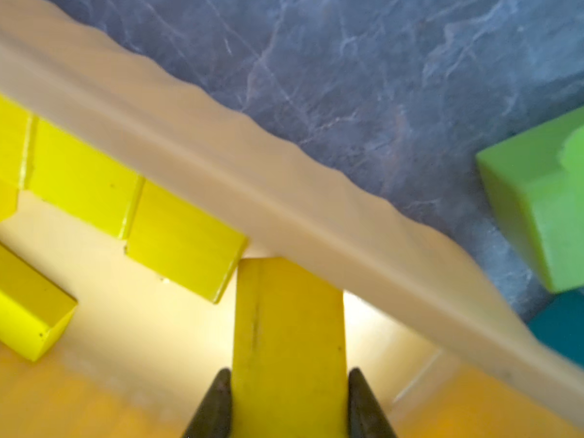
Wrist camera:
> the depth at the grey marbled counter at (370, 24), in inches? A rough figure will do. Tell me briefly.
From the lens, the grey marbled counter at (370, 24) is about 3 in away.
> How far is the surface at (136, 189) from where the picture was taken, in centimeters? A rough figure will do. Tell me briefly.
The surface at (136, 189) appears at a camera distance of 8 cm.
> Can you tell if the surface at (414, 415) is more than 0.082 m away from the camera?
yes
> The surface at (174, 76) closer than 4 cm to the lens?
no
